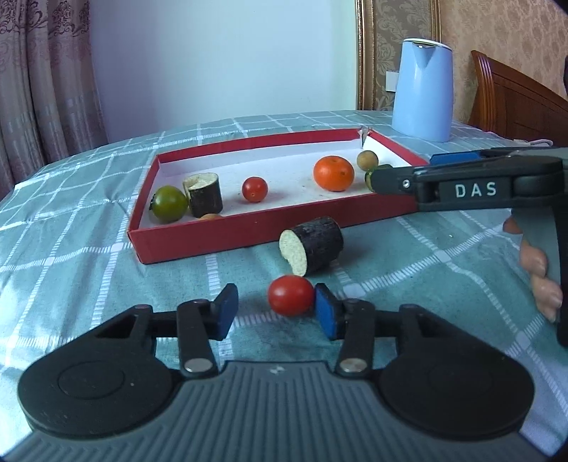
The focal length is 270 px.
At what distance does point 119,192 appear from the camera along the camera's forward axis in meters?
0.319

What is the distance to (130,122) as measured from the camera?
3.617ft

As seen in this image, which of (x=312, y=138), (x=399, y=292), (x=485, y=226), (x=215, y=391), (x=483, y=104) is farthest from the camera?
(x=483, y=104)

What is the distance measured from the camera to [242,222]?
19.9cm

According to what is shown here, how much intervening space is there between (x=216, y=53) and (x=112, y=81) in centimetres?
54.4

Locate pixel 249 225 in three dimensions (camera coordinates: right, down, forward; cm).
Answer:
(-2.0, 0.0, 20.3)

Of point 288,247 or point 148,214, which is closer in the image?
point 288,247

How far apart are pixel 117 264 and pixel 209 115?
42.53 inches

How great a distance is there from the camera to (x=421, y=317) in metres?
0.081

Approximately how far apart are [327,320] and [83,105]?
4.632 ft

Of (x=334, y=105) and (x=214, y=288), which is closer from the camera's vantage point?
(x=214, y=288)

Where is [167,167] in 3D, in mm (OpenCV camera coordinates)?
(-151, -79, 338)

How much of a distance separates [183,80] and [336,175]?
3.513ft

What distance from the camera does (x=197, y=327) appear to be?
0.264 ft

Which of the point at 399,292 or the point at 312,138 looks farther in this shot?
the point at 312,138

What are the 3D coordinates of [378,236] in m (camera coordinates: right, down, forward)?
(0.091, 0.010, 0.225)

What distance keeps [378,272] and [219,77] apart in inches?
44.61

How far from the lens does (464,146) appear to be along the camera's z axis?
1.569 feet

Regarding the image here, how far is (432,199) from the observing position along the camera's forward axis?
0.409 ft

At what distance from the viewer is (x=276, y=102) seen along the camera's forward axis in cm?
109.9

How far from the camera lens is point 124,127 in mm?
1111

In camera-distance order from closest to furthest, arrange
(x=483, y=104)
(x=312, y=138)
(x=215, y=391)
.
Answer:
(x=215, y=391) < (x=312, y=138) < (x=483, y=104)

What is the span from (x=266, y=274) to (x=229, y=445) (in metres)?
0.156
